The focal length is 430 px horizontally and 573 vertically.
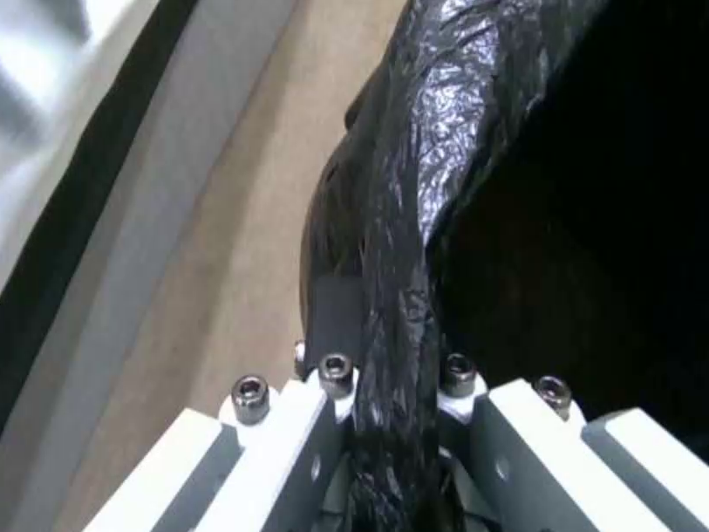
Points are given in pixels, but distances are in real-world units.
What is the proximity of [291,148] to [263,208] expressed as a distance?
0.088 metres

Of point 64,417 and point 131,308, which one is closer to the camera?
point 64,417

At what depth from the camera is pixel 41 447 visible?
0.438 metres

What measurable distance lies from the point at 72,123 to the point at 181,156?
0.265 metres

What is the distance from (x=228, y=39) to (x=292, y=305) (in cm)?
30.5

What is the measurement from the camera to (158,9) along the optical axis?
40.9 centimetres

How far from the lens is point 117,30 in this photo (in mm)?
318

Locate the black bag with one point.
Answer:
(410, 203)

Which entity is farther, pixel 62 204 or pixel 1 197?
pixel 62 204

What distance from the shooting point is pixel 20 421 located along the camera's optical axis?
0.409 m

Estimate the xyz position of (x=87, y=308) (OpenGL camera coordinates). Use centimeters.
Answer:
(-29.9, -3.6, -46.3)

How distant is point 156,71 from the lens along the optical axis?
0.448m

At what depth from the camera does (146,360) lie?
0.540 m

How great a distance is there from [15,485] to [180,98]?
0.370 metres

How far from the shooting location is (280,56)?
73.8 cm

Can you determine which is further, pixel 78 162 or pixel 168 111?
pixel 168 111

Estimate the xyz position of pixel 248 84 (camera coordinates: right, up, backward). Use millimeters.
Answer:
(-174, 223, -688)

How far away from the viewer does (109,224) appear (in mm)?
467
